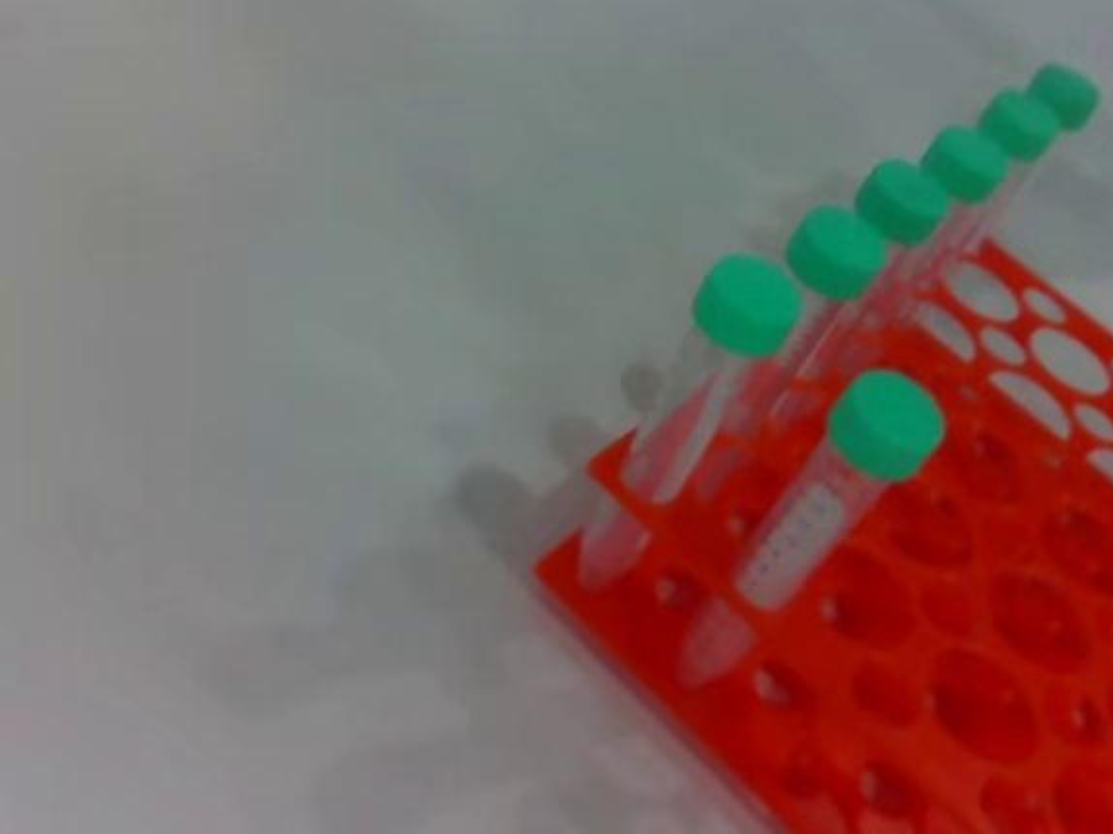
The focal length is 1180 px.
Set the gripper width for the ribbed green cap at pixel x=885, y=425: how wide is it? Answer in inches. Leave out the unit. 0.7
